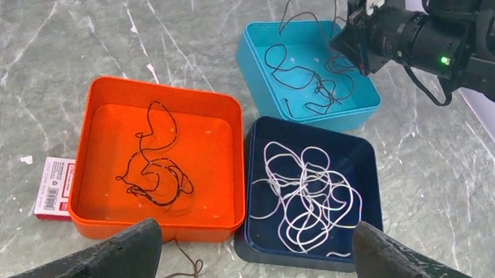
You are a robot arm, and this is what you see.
(1) Is the claw currently positioned right of the small white label? True or false?
Solution: true
(2) For a robot that picked up the orange tray near column 207, row 153, which way would it carry it to reach the dark blue tray near column 353, row 163, left or right in the frame?
Solution: right
(3) Would the gripper fingertips undershoot the small white label given a forward move of 0.34 m? True or false?
Solution: false
(4) Would a 0.15 m forward shift leave the gripper's fingertips beyond the dark blue tray near column 353, row 163? True or false?
Solution: false
